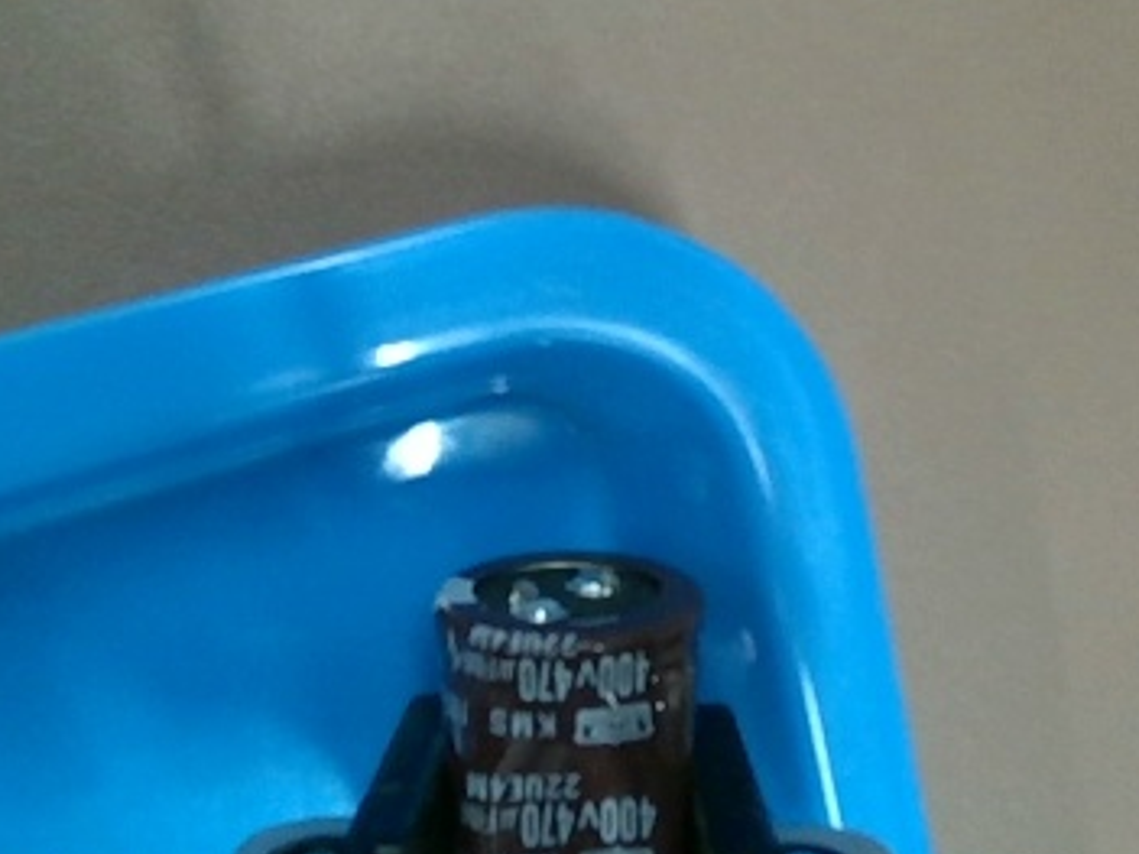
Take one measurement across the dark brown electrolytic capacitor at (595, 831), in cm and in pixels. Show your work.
Real span ≈ 2.4 cm
Edges: (462, 831), (689, 831)
Span in pixels = 689 - 462 = 227 px
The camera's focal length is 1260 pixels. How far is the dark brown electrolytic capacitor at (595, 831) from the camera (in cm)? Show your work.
Depth = focal length × real span / span in pixels = 1260 × 2.4 / 227 = 13.3 cm
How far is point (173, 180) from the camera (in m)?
0.144
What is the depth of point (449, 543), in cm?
15.8
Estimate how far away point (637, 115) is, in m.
0.161
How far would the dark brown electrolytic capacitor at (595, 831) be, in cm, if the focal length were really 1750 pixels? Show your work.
Depth = focal length × real span / span in pixels = 1750 × 2.4 / 227 = 18.5 cm
